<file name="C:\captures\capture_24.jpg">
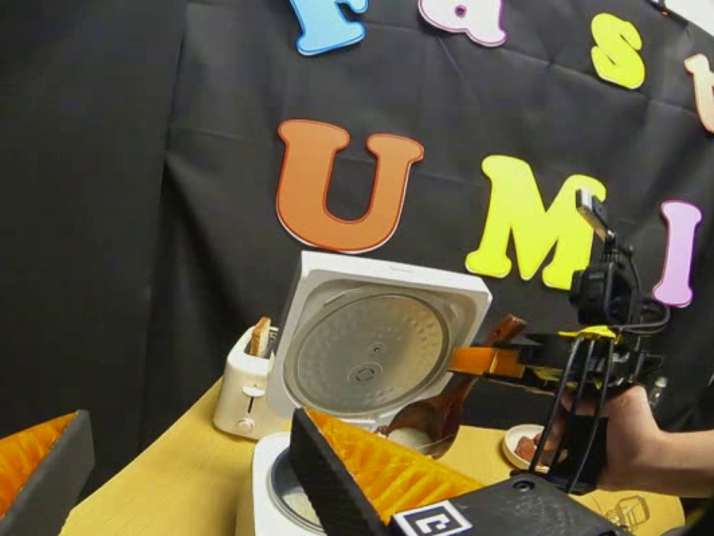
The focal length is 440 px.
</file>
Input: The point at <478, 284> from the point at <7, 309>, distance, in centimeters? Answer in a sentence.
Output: My estimate is 69.4 cm.
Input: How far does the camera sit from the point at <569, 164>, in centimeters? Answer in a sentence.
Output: The camera is 90.0 cm from the point at <569, 164>.
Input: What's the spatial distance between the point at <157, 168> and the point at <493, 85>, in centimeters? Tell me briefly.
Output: Somewhere around 78.9 cm.
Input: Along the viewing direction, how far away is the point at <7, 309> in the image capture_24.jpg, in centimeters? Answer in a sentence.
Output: Its depth is about 51.8 cm.
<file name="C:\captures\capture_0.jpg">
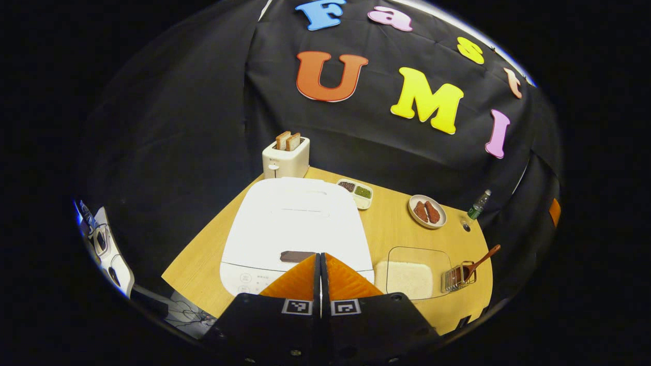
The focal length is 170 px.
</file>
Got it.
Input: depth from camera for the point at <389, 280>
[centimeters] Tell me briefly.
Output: About 32.1 cm.
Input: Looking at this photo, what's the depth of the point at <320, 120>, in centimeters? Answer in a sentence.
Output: I'd say 69.2 cm.
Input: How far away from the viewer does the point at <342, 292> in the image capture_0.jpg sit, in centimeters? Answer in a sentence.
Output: It's about 8.2 cm away.
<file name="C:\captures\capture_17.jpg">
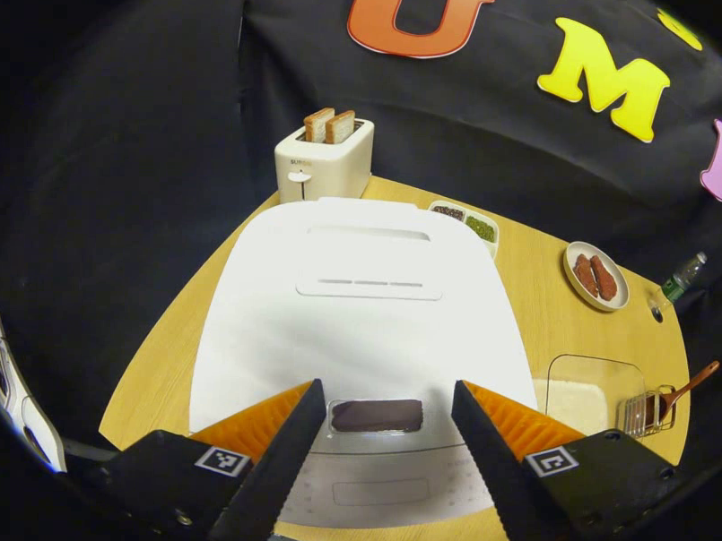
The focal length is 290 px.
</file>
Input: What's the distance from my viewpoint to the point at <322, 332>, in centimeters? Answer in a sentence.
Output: The point at <322, 332> sits about 18.5 cm away.
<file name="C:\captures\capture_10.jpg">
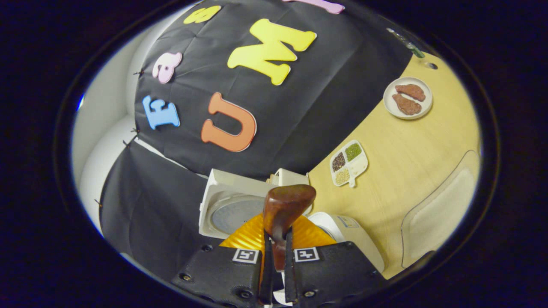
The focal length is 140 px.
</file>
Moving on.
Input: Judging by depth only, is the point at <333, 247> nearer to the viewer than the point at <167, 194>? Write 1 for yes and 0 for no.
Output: 1
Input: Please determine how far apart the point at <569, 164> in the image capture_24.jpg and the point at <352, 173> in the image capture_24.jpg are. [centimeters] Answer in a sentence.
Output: The distance is about 52.8 cm.
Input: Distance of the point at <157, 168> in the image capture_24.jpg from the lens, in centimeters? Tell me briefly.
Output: Close to 80.5 cm.
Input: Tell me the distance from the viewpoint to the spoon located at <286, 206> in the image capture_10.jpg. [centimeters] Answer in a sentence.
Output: I'd estimate 7.5 cm.
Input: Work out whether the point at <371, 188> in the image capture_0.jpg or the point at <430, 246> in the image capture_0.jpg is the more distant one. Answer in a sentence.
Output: The point at <371, 188> in the image capture_0.jpg, it's more distant.
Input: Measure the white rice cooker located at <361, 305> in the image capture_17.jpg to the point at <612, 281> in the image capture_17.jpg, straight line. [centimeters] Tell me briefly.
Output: Best guess: 58.6 cm.
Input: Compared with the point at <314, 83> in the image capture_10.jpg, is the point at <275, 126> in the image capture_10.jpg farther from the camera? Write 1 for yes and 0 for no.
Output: 1
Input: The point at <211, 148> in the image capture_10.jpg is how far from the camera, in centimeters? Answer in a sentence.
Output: I'd estimate 75.1 cm.
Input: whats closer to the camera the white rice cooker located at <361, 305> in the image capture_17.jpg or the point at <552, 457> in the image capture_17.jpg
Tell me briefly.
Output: the point at <552, 457> in the image capture_17.jpg
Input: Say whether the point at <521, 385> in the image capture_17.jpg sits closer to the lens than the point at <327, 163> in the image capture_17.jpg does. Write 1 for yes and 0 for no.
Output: 1
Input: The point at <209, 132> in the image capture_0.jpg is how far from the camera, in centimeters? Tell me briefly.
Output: Somewhere near 55.5 cm.
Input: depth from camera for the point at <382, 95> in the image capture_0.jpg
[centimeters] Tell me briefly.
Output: Roughly 58.4 cm from the viewpoint.
